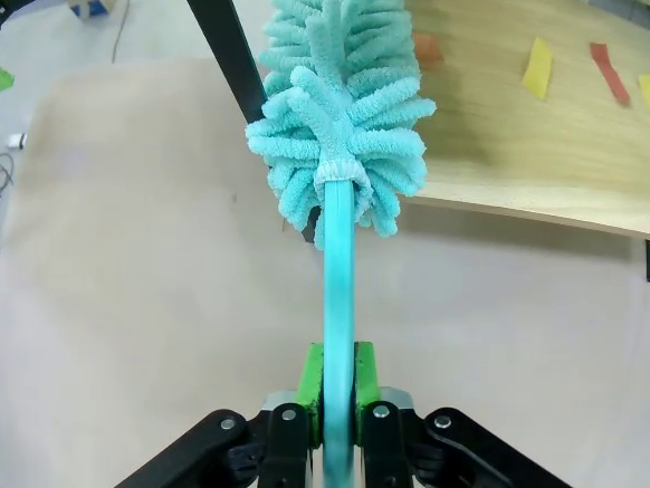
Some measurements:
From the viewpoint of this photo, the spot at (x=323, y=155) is 4.9 in away.
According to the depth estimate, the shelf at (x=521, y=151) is 8.8 in from the camera.
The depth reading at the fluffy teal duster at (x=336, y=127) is 4.9 in.
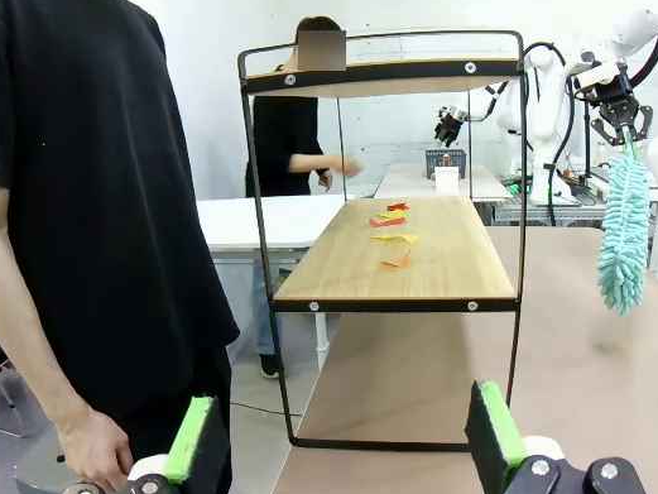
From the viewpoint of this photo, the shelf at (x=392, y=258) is 17.6 in away.
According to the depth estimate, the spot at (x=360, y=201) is 27.7 in from the camera.
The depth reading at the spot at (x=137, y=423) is 21.2 in.
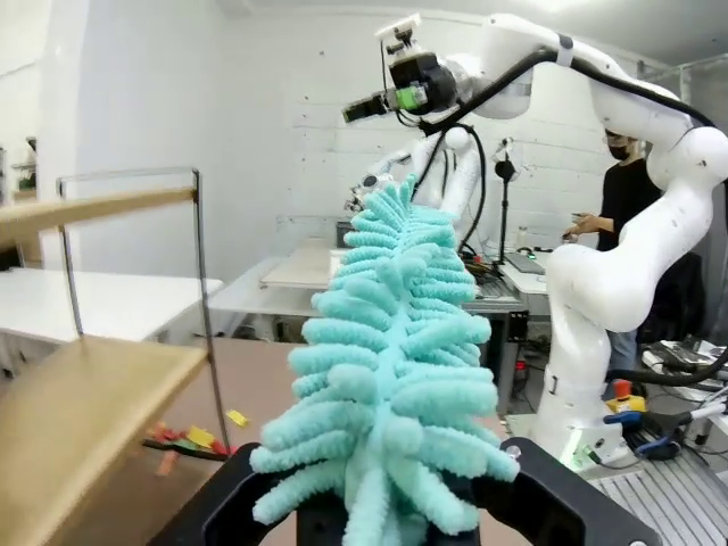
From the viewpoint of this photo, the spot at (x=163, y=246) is 91.1 in away.
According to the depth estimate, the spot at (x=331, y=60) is 115.0 in from the camera.
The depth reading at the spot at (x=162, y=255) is 91.0 in.
